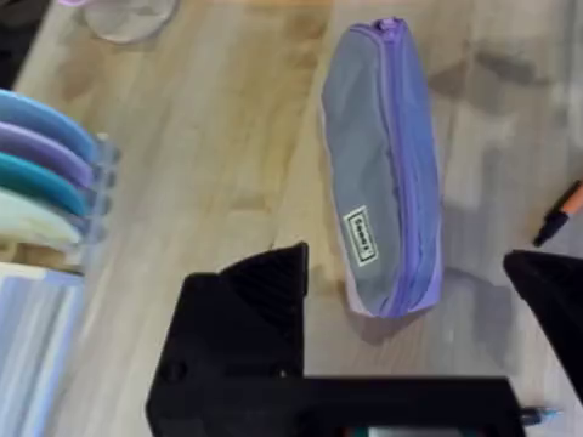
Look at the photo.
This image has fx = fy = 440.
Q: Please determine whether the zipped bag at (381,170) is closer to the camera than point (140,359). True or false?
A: true
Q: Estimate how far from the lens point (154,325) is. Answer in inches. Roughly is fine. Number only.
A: 15
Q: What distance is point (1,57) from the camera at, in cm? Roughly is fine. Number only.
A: 169
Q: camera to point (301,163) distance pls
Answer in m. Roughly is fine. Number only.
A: 0.40
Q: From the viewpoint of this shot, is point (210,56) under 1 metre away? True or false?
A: true
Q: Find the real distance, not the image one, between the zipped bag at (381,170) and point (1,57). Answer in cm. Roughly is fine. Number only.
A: 188
